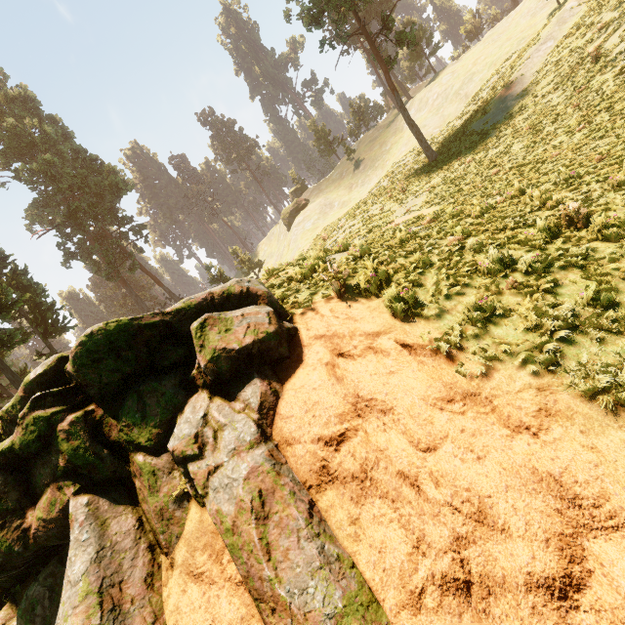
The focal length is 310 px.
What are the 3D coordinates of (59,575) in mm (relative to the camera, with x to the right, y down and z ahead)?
(-5138, 5336, 6336)

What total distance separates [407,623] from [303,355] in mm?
3890

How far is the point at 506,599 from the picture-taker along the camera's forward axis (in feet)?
11.2

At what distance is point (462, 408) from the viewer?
4.67m

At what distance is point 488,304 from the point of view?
5.68 meters

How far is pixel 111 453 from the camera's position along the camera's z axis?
5816 mm

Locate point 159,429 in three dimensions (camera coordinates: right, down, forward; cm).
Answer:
(-274, 209, 561)

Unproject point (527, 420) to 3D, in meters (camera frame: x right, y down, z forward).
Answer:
(2.96, 1.48, 4.29)

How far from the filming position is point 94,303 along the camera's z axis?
253 ft

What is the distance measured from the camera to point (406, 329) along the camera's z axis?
6.02 metres

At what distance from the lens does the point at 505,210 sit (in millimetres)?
9883

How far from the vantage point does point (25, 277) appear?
24.8 metres

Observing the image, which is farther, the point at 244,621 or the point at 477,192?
the point at 477,192

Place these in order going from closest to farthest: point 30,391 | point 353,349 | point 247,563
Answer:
point 247,563, point 353,349, point 30,391

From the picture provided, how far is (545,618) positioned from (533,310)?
4166mm

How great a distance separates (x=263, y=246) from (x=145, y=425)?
70688mm

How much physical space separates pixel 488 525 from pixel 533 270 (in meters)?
4.77

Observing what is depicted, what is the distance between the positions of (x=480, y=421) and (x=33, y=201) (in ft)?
174

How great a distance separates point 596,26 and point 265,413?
93.3 feet

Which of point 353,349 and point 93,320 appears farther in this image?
point 93,320

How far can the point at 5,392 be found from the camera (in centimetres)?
2767

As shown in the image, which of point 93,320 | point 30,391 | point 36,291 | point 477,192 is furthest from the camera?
point 93,320

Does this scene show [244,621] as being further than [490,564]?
Yes
